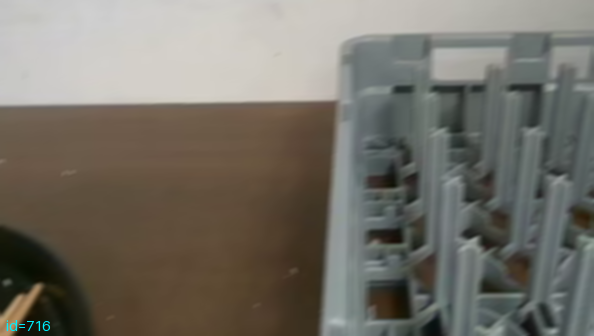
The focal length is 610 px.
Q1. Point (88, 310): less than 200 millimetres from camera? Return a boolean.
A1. false

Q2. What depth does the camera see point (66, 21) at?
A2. 619 millimetres

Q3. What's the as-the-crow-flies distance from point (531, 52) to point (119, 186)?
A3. 348 millimetres

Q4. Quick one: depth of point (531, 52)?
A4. 468 millimetres

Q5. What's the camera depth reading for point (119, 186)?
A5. 505 millimetres

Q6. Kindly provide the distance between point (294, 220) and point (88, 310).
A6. 152 millimetres

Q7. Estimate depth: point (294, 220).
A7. 440 millimetres

